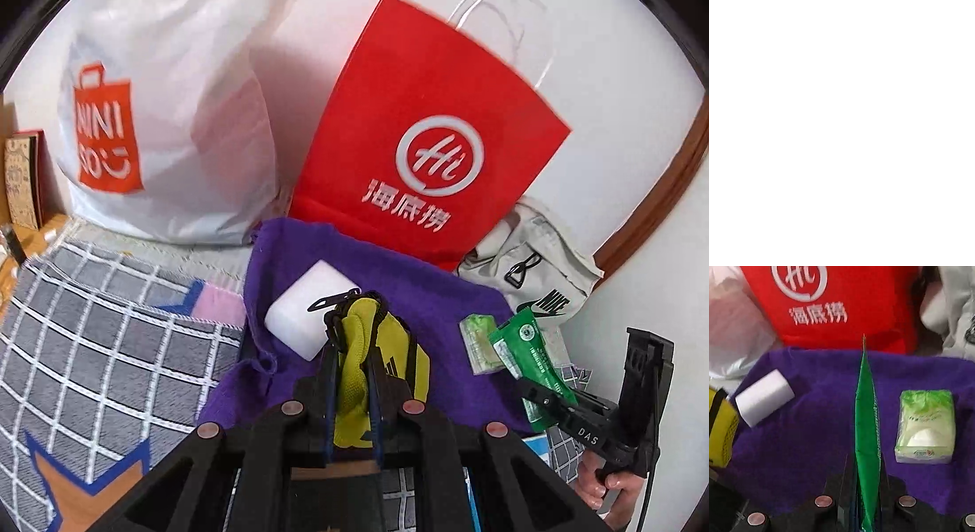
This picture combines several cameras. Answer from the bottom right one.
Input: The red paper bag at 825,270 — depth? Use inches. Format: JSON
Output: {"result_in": 8.1}
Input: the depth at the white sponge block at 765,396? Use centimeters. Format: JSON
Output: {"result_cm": 27.0}
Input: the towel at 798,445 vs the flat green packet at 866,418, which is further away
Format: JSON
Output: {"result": "towel"}
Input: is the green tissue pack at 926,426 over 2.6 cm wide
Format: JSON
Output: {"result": true}
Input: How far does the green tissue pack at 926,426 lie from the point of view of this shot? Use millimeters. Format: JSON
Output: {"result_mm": 193}
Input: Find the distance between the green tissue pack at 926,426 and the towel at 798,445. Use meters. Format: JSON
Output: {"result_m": 0.150}
